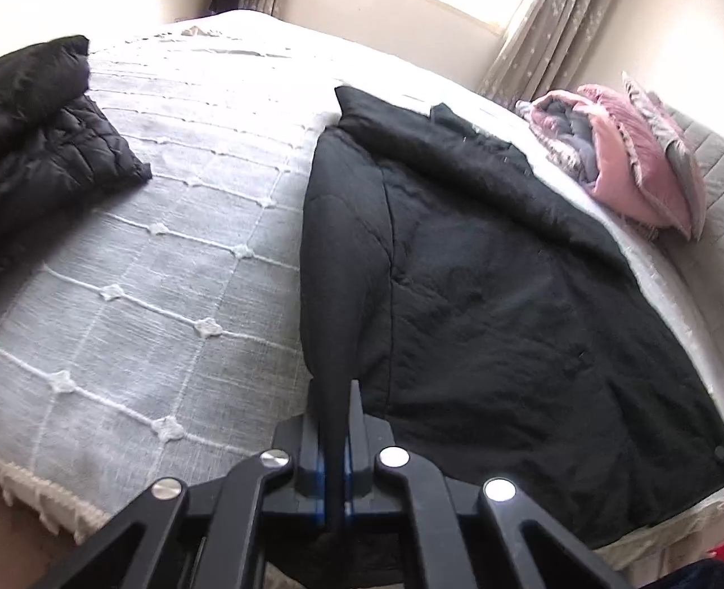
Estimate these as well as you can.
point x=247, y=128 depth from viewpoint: 15.8 inches
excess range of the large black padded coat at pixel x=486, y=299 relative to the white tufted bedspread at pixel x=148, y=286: 4.0 inches
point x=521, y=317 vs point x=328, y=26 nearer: point x=521, y=317
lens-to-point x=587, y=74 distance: 69.0 inches
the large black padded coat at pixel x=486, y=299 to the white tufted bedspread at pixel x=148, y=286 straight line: 10.8 inches
